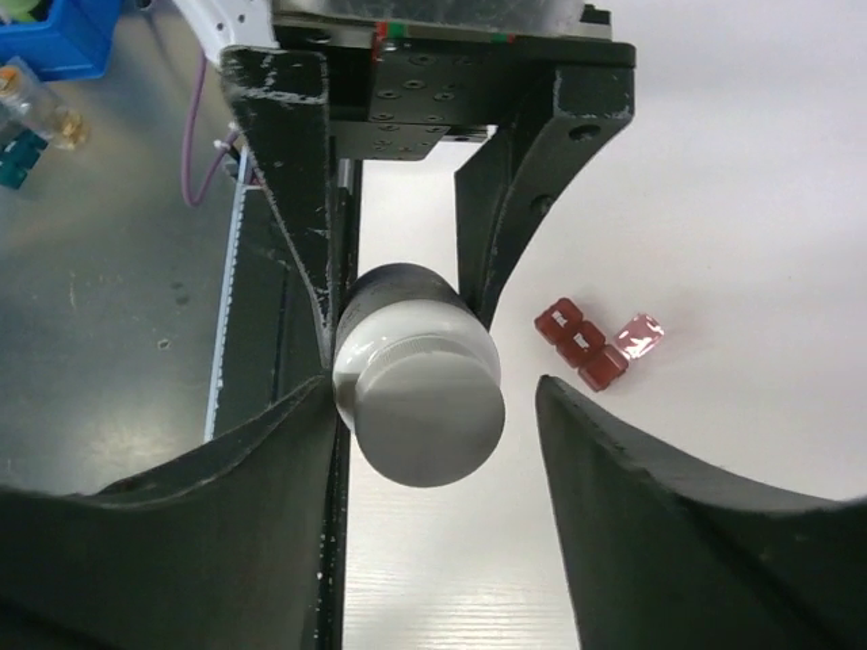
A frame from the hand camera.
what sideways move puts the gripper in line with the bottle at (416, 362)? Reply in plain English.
Estimate: 0.5 cm to the left.
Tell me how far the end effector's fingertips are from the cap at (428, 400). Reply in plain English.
About 1.4 cm.
